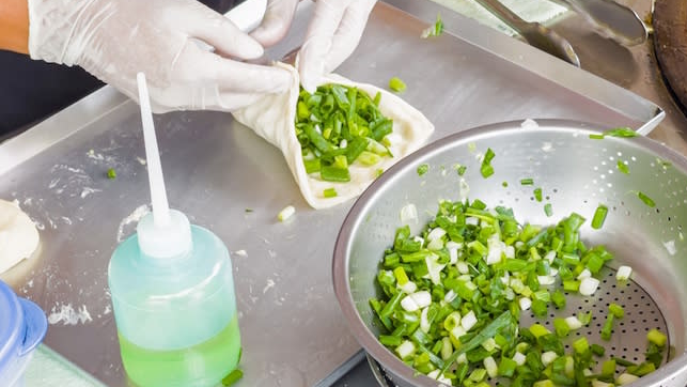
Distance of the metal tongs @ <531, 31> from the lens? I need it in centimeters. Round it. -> 119 cm
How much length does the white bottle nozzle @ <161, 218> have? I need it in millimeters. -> 105 mm
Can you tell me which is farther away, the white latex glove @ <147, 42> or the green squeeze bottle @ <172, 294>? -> the white latex glove
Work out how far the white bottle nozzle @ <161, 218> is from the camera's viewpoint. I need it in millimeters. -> 838 mm
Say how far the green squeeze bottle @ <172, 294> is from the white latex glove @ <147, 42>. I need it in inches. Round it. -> 10 in
